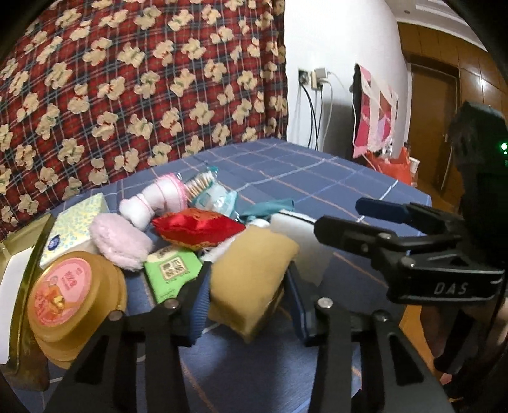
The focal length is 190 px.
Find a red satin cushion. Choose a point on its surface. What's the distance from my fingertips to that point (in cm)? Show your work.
Where the fingertips would meet: at (248, 267), depth ≈ 13.1 cm
Red satin cushion: at (193, 228), depth ≈ 15.7 cm
Ahead = object depth − fingertip depth = 15.7 − 13.1 = 2.6 cm
Right of the fingertips ≈ -4.6 cm
Down from the fingertips ≈ -2.5 cm
Distance = √(ahead² + right² + down²) = √(2.6² + (-4.6)² + (-2.5)²) = 5.8 cm
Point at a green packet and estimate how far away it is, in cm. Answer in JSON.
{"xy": [170, 267], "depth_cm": 15.5}
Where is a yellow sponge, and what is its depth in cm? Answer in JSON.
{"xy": [246, 288], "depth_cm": 10.0}
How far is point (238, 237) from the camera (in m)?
0.130
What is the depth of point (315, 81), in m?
0.695
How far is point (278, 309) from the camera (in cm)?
14.6
